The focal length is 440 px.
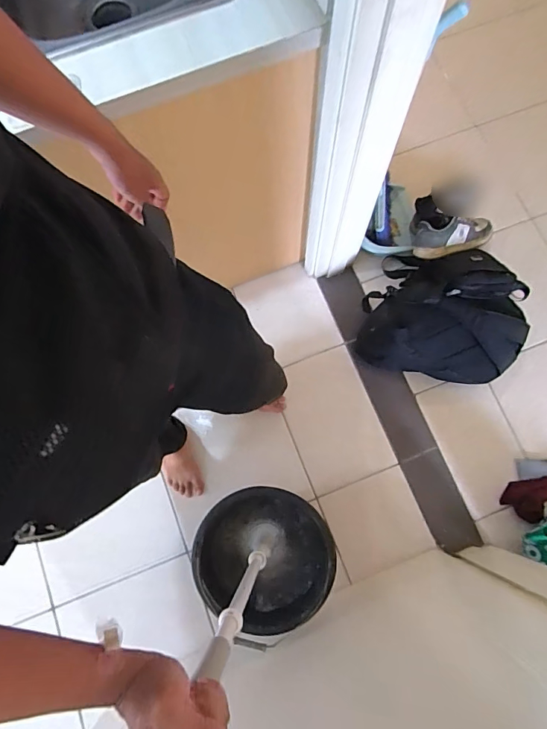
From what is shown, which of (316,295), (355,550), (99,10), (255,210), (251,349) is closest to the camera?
(251,349)

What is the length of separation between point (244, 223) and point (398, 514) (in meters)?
0.911

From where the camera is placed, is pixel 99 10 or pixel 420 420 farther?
pixel 420 420

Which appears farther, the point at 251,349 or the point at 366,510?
the point at 366,510

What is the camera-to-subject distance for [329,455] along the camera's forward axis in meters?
1.307

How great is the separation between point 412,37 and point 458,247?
75.2 cm

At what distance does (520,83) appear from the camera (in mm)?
1618

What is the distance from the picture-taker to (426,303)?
1.257 metres

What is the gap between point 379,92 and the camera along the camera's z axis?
77.7 centimetres

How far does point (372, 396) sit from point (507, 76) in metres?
1.336

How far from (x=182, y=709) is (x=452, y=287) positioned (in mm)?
1169

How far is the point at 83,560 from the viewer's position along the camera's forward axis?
1193mm

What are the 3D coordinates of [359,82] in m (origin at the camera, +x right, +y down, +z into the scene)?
(0.146, -0.479, 0.746)

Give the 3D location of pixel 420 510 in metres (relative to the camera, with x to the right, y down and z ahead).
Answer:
(0.420, 0.418, 1.254)

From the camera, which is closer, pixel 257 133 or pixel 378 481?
pixel 257 133

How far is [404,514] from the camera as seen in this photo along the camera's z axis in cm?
125.0

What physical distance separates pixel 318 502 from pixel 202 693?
0.905m

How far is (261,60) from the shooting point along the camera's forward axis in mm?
678

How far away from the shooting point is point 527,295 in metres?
1.328

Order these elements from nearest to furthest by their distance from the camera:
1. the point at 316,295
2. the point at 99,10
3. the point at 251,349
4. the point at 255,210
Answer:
the point at 251,349
the point at 99,10
the point at 255,210
the point at 316,295

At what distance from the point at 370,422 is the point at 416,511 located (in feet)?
0.923

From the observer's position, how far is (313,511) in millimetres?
1075

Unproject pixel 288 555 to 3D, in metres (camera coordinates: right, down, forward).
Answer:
(0.036, 0.472, 1.085)
